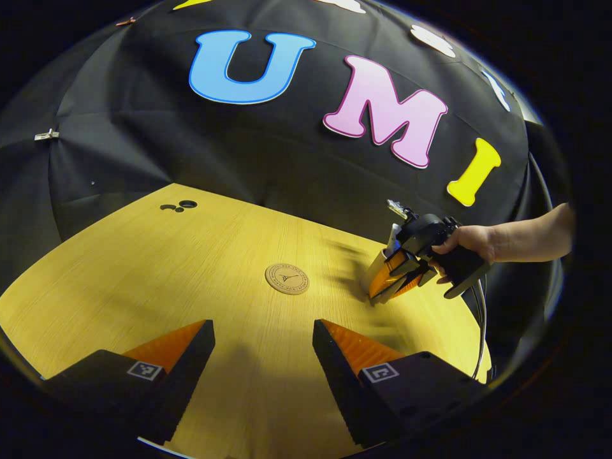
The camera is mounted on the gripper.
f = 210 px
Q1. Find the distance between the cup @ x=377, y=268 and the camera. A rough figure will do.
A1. 40 centimeters

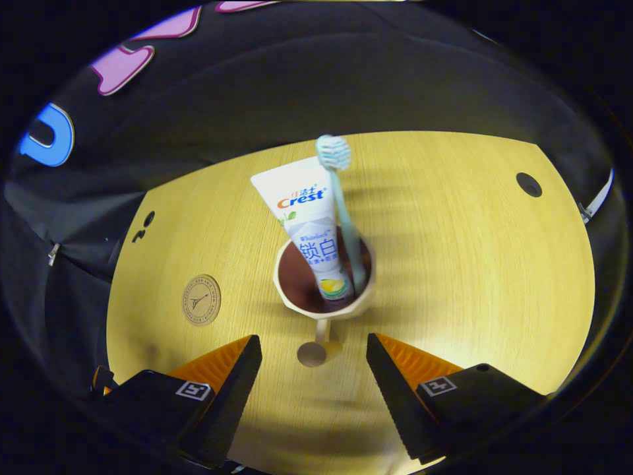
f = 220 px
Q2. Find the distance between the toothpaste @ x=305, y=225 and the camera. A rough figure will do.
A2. 13 centimeters

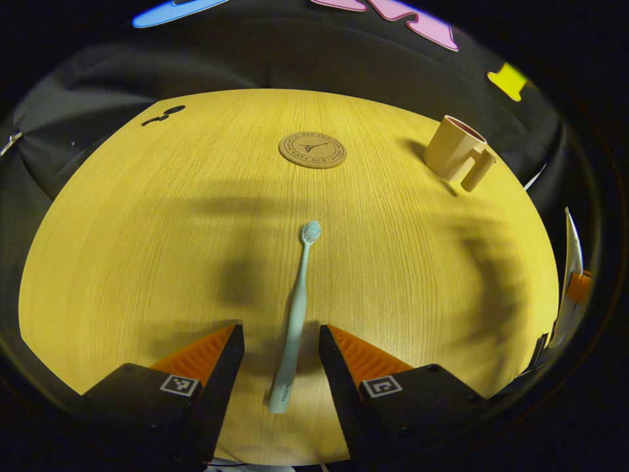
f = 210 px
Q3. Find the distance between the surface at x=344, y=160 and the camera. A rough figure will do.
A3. 25 centimeters

